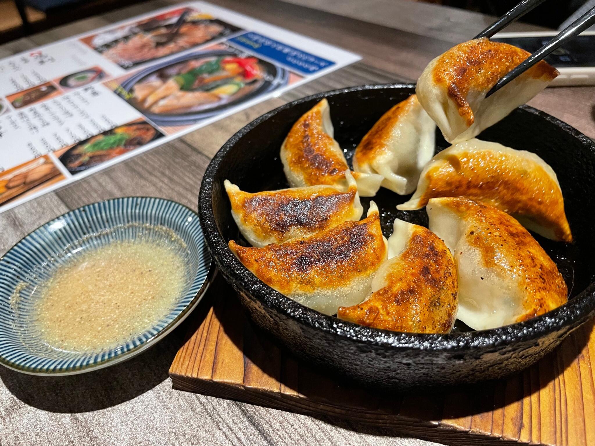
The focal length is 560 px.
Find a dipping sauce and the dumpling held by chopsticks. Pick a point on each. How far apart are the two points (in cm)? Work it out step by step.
Dipping sauce: at (109, 295), depth ~ 25.9 cm
Dumpling held by chopsticks: at (472, 84), depth ~ 25.5 cm
Gap across the image ~ 19.4 cm
Depth gap = 25.9 - 25.5 = 0.4 cm
Straight-line distance = sqrt(gap across the image**2 + depth gap**2) = sqrt(19.4**2 + 0.4**2) = 19.4 cm
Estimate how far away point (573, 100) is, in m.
0.386
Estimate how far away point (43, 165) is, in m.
0.366
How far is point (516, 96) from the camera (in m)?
0.269
